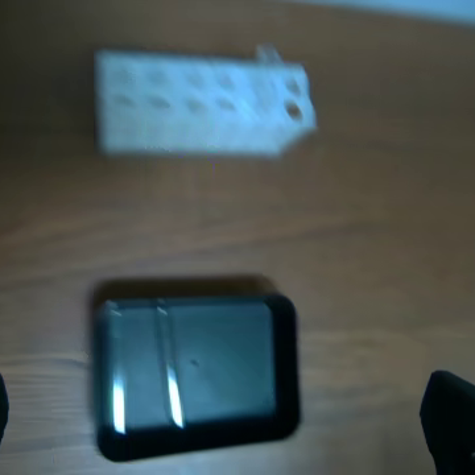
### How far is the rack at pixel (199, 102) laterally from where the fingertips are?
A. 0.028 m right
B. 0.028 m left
B. 0.028 m left

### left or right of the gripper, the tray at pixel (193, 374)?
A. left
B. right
A. left

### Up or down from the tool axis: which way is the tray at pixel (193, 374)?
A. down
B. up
A. down

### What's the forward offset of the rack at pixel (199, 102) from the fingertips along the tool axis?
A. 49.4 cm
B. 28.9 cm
B. 28.9 cm

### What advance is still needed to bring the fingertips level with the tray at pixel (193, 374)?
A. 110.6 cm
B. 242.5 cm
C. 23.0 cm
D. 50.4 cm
C. 23.0 cm

